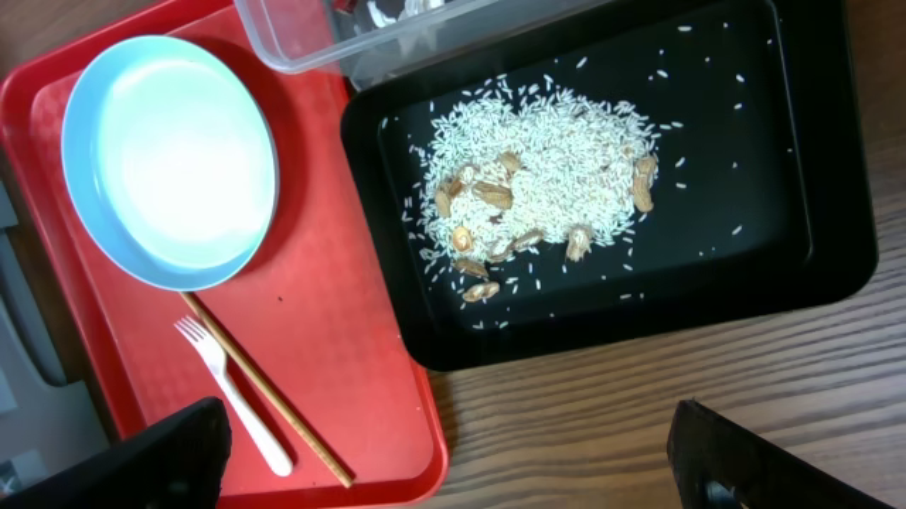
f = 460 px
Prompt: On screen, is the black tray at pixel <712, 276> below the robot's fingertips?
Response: No.

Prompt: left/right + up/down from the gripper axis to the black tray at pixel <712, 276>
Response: In the gripper's frame, pointing the fingers straight at the black tray at pixel <712, 276> calls for a shift of 16.8 cm right and 6.4 cm down.

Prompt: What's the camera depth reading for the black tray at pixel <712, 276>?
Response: 29.2 cm, roughly.

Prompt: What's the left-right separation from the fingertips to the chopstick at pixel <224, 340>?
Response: I'd say 18.6 cm left.

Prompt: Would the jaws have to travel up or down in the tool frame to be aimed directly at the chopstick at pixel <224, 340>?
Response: To aim directly at the chopstick at pixel <224, 340>, the end effector must shift, in its own frame, down.

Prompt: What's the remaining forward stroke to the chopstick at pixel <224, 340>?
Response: It's 23.9 cm.

